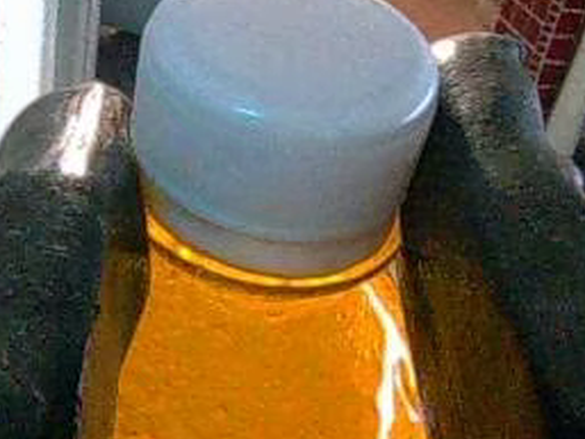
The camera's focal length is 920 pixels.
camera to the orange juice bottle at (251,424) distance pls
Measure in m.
around 0.101m
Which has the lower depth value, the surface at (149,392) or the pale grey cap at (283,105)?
the pale grey cap at (283,105)
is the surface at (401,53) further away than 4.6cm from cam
yes
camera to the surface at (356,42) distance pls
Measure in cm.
around 8.7cm
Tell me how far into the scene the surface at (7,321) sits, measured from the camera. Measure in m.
around 0.061m
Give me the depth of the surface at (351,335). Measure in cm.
around 9.4cm
